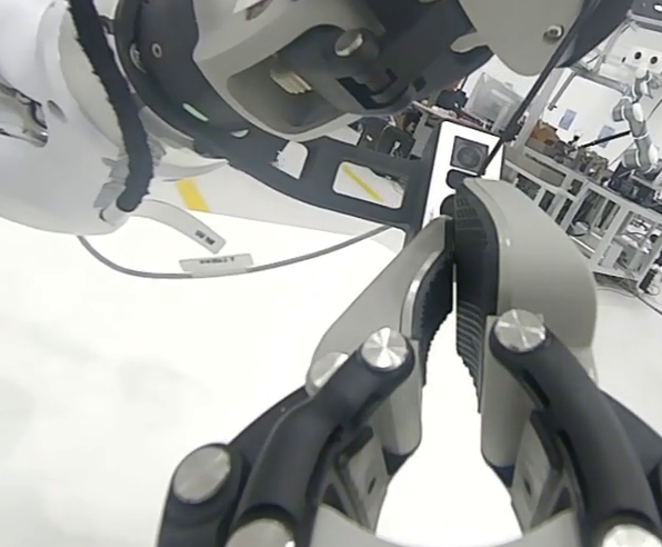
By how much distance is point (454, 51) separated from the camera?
11.8 cm

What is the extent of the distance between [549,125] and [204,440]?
4441 mm

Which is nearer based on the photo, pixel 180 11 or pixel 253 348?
pixel 180 11

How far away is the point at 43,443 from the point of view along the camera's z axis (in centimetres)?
38.7

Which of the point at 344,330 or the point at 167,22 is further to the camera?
the point at 167,22

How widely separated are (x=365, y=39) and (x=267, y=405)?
0.402 metres

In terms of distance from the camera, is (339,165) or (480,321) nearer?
(480,321)

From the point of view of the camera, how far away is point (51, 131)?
205 millimetres

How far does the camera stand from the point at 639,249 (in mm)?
3874

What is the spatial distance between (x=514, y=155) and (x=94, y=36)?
169.65 inches

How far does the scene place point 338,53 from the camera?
118mm

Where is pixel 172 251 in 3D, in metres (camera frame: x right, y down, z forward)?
(-0.172, -0.031, 0.633)

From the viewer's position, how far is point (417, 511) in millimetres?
422

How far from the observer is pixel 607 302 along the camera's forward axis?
355.4 cm

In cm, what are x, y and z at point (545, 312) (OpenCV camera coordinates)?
(4.2, 0.8, 9.2)

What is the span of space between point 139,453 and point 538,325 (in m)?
0.371

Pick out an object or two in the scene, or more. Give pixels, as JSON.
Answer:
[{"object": "black zip tie", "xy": [519, 119]}]

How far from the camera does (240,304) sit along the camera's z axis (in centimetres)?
59.1
